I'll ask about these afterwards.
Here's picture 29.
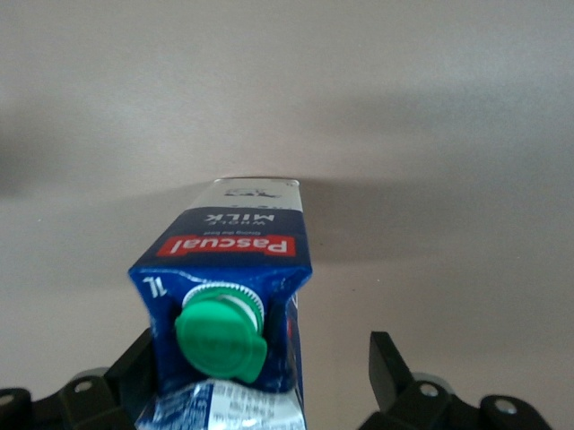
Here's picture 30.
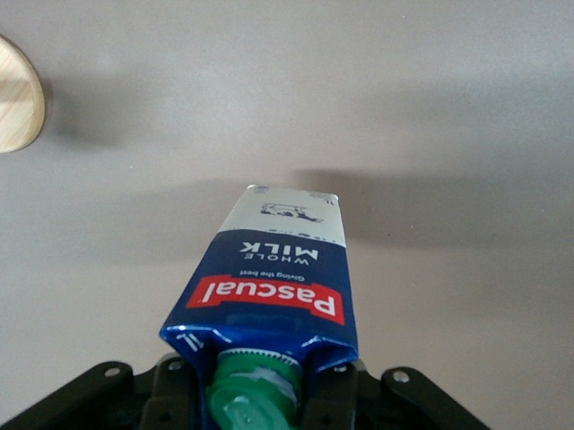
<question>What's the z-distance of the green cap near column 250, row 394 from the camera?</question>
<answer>4.1 in</answer>
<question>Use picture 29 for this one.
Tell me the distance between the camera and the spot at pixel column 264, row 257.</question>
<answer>5.8 in</answer>
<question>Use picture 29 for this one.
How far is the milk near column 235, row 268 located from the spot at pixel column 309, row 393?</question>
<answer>11.8 in</answer>
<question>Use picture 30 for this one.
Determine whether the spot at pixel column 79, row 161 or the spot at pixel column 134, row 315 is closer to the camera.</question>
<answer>the spot at pixel column 79, row 161</answer>
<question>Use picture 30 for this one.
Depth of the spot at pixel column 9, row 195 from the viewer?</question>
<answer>16.9 in</answer>
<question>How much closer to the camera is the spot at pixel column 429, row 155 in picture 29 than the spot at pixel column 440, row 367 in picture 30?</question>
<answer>5.5 in</answer>
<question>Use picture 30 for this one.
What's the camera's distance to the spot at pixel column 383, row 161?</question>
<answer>14.5 in</answer>
